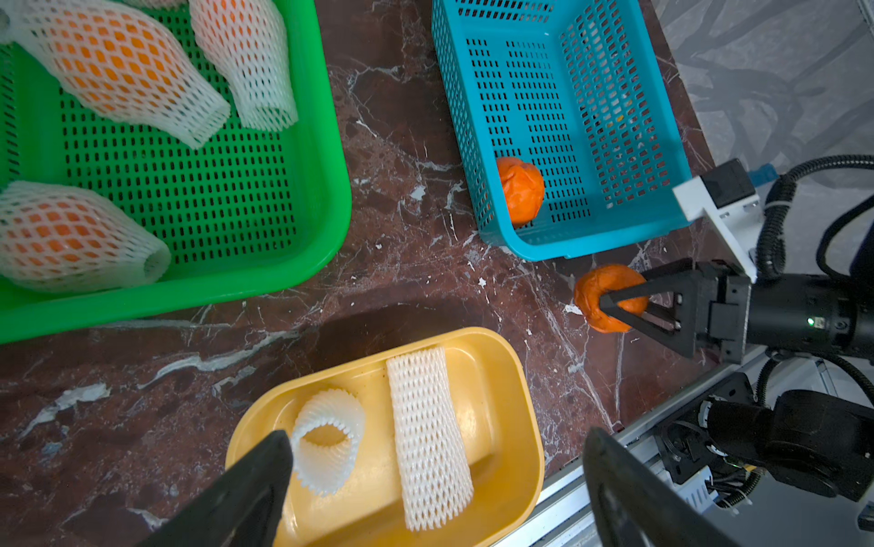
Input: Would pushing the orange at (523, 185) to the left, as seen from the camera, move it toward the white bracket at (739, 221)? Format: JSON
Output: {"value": "no"}
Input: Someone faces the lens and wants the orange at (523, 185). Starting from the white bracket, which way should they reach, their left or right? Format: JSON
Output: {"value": "right"}
